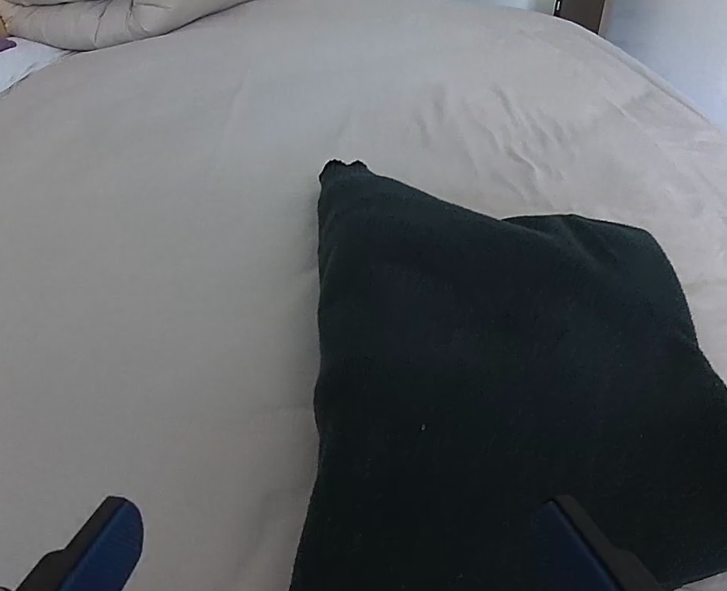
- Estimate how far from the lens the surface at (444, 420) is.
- 20.0 cm
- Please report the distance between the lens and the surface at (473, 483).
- 18.1 cm
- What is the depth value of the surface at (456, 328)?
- 23.3 cm
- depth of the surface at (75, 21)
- 85.7 cm
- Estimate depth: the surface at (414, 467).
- 18.6 cm
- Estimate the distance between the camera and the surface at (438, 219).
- 29.2 cm
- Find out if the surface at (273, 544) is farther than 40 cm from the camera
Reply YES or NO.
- NO
